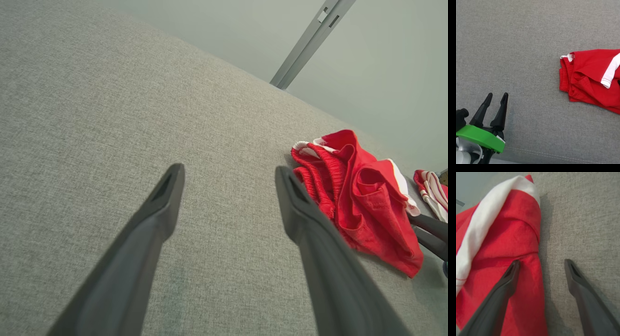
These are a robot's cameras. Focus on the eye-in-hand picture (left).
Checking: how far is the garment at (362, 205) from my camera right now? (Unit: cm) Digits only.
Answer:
23.2
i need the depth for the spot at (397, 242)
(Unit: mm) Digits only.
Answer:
239
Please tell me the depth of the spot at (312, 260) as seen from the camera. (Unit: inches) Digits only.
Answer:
2.9
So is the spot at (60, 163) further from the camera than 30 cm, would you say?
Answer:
No.
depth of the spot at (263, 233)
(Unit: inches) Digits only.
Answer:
8.2
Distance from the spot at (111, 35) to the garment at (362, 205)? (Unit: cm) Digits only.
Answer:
35.4
